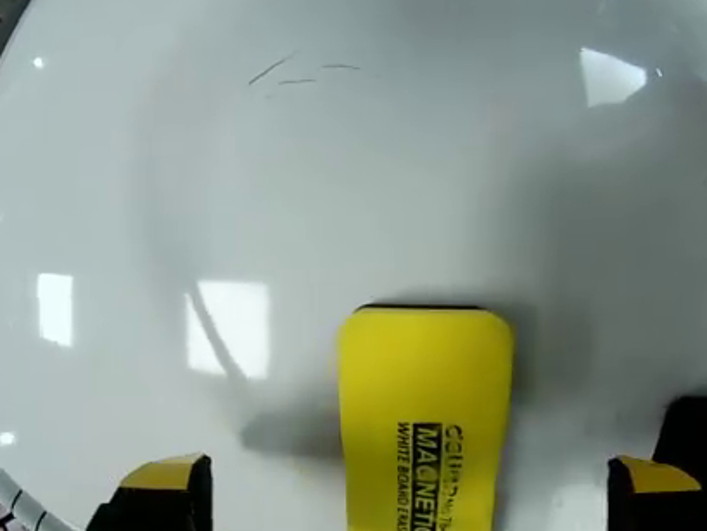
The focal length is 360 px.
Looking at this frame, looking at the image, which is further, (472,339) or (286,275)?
(286,275)

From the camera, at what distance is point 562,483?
4.39 inches

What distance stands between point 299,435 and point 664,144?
198mm

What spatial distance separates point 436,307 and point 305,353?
4.9 cm

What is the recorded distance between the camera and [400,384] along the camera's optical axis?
97mm

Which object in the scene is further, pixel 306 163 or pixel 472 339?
pixel 306 163

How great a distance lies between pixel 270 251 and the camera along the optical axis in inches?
5.12

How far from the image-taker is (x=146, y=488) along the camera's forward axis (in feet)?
0.214

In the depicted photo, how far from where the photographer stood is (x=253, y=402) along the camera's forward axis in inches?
5.07

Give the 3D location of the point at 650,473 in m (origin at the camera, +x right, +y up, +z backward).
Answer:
(0.073, -0.051, -0.057)

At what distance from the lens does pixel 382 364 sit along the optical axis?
99 mm

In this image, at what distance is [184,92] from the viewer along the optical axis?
0.458ft

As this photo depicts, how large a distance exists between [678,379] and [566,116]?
4.90 inches

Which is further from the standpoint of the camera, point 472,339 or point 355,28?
point 355,28

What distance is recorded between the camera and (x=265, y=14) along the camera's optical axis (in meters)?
0.137

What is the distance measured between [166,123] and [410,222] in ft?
0.383

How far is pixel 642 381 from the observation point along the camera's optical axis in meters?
0.109

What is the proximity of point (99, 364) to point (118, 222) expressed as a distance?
0.066 metres

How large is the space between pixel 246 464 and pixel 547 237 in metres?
0.147

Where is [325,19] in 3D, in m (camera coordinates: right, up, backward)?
(-0.016, 0.107, -0.133)

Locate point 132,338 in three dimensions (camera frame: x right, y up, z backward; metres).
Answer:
(-0.099, -0.028, -0.137)
